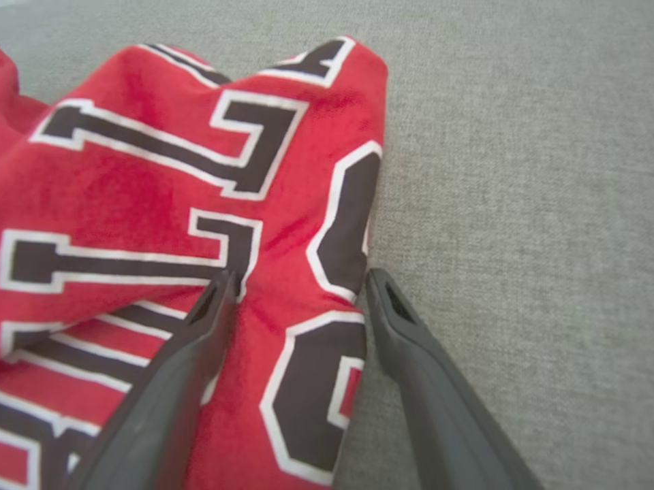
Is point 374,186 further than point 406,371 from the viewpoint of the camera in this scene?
Yes

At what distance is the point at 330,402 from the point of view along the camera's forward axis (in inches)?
3.07

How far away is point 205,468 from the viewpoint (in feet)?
0.236

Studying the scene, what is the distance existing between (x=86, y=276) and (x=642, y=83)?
19.2 centimetres

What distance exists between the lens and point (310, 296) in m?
0.089

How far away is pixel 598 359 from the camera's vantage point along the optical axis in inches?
3.17

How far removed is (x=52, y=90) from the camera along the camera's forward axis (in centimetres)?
18.8

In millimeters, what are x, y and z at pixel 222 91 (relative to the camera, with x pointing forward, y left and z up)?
(92, 28, 41)

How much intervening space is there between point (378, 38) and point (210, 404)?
6.62 inches

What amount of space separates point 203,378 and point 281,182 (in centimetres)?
5.7

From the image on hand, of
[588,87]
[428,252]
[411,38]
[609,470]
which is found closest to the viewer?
[609,470]

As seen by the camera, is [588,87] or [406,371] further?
[588,87]

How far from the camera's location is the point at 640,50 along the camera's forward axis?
0.135m

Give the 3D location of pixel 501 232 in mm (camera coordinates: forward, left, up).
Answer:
(101, -51, 4)

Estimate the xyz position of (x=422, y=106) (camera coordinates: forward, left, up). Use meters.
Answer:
(0.133, -0.036, 0.052)

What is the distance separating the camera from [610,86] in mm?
126

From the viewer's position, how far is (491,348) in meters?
0.085

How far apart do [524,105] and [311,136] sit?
0.272 feet

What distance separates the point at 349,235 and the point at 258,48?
0.132 m

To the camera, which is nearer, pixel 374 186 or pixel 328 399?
pixel 328 399

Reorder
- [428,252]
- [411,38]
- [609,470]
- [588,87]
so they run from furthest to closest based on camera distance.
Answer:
[411,38]
[588,87]
[428,252]
[609,470]

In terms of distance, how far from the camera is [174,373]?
0.069 meters

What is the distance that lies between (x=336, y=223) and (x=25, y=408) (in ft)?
0.296
